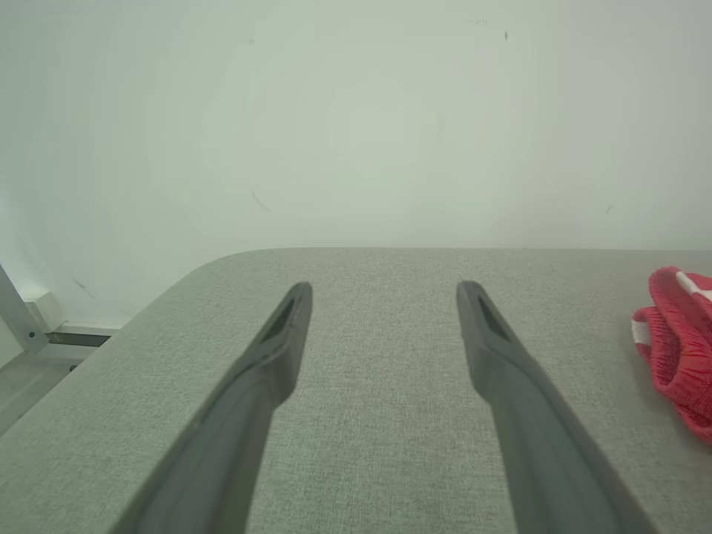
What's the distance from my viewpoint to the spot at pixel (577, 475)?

0.058 metres

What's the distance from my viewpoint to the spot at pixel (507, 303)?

0.320 metres

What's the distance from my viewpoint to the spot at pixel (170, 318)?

0.386 metres

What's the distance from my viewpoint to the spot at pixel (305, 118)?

0.591 metres

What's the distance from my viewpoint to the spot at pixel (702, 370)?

0.184 metres

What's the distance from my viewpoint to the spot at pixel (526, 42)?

0.485 metres

